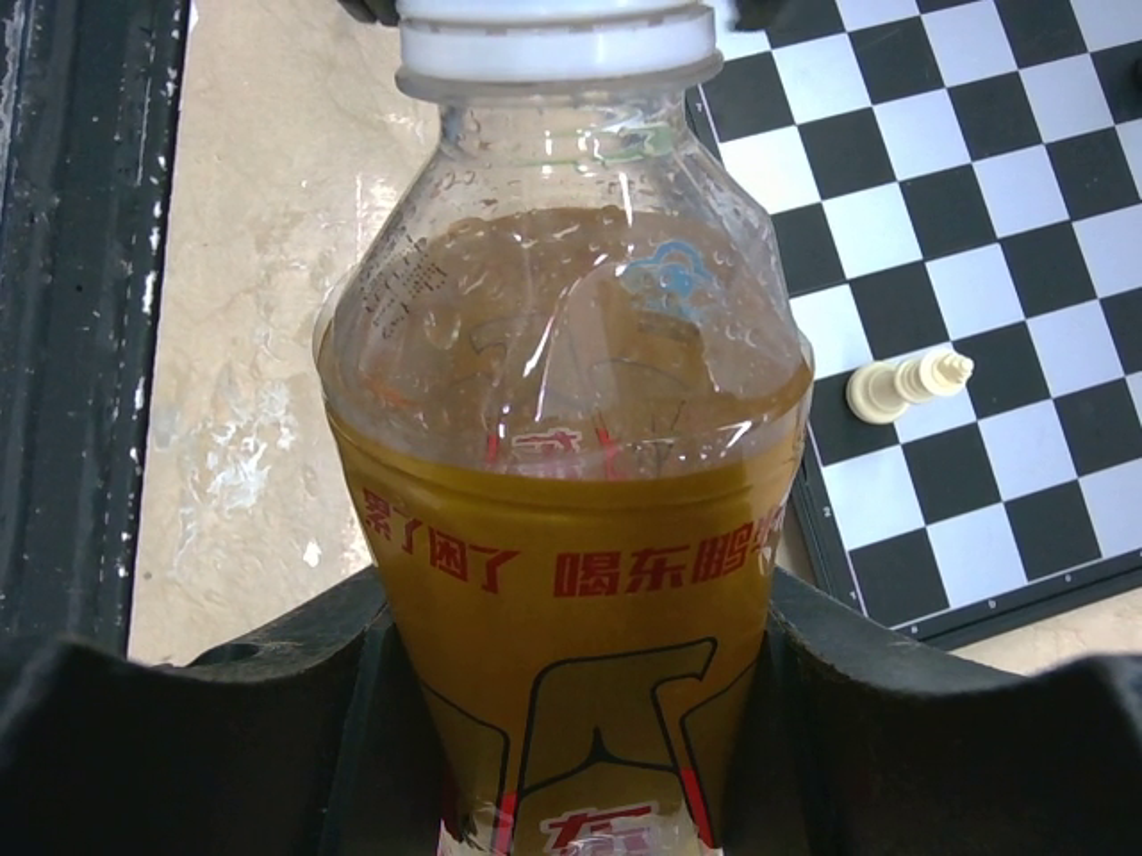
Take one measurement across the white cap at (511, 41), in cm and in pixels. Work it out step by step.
Real size: about 2.9 cm
Edge pixels: (402, 41), (714, 41)
Apparent size = 714 - 402 = 312 px
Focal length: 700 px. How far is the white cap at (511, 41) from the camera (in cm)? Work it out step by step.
Distance = focal length * real size / apparent size = 700 * 2.9 / 312 = 6.5 cm
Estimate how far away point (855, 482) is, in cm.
28.7
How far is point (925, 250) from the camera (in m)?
0.30
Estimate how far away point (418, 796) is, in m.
0.10
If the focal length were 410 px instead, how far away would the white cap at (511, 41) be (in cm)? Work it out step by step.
Distance = focal length * real size / apparent size = 410 * 2.9 / 312 = 3.8 cm
